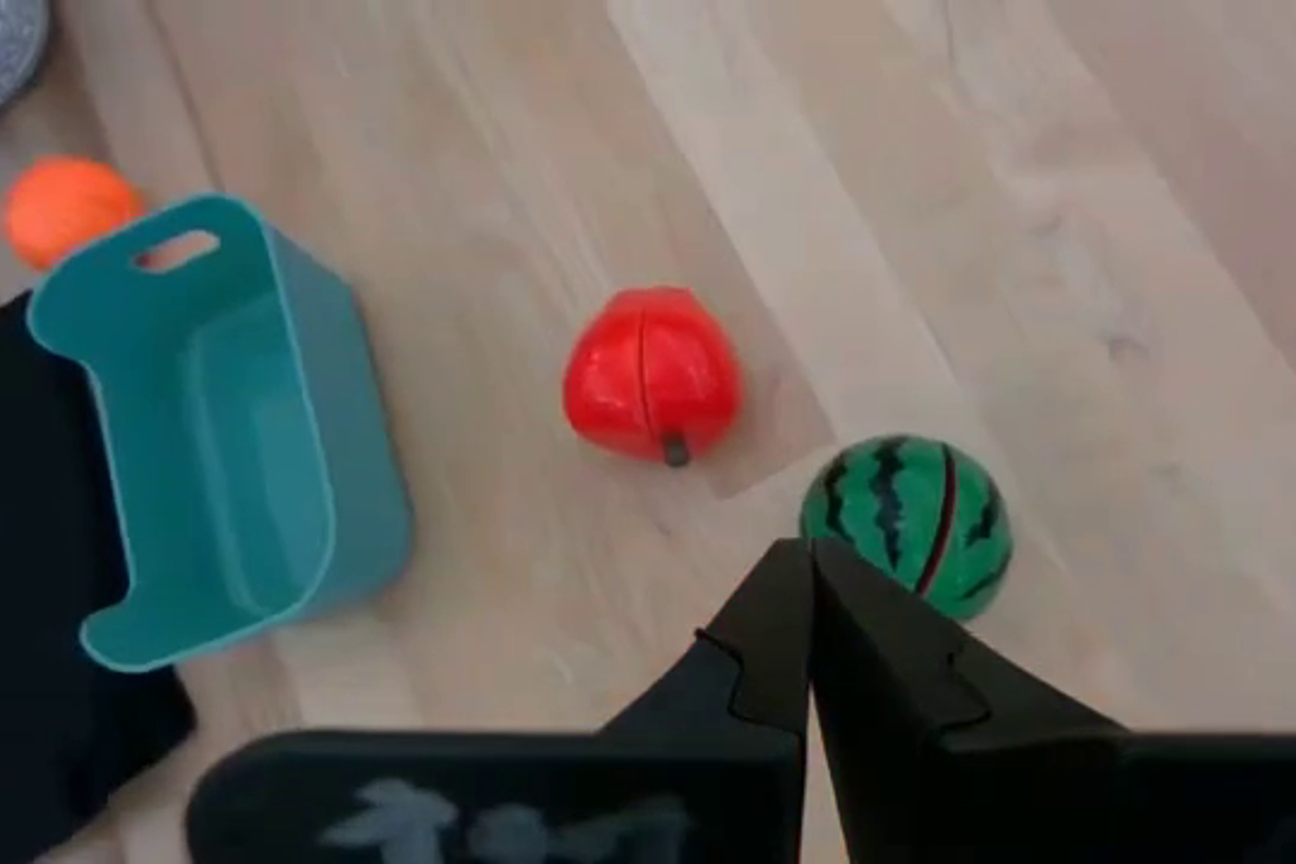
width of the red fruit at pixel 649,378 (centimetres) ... 5.5
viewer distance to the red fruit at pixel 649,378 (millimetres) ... 237
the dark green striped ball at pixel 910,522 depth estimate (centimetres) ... 20.9
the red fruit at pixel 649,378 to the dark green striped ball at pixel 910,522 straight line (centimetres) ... 8.8
